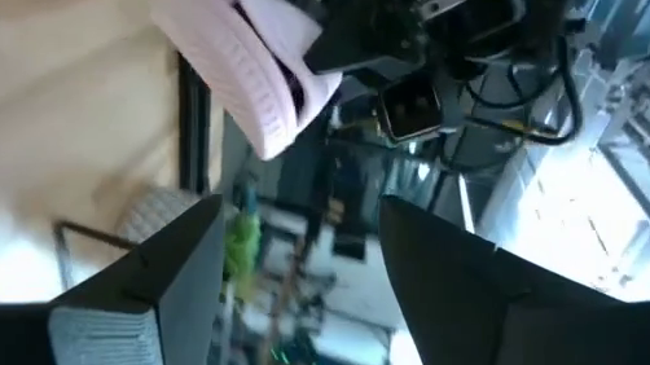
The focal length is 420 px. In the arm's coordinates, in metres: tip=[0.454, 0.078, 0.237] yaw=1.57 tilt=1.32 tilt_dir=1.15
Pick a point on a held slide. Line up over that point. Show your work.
Held slide: pixel (237, 52)
Where the gripper would land: left of the picture
Gap right in the picture: about 0.108 m
Gap up in the picture: about -0.028 m
Picture right, in the arm's axes = (cos(yaw), sin(yaw)) = (cos(1.57), sin(1.57)) = (0.001, 1.000)
Picture up, in the arm's axes = (-sin(yaw), cos(yaw)) = (-1.000, 0.001)
Move = gap right * picture right + gap up * picture up = 0.108 * (0.001, 1.000) + (-0.028) * (-1.000, 0.001) = (0.028, 0.108) m
Goal = tip + move = (0.454, 0.078) + (0.028, 0.108) = (0.482, 0.186) m
Length of the move = sqrt(0.028^2 + 0.108^2) = 0.112 m
Already lined up (within 0.02 m)? 0.112 >= 0.02, so no
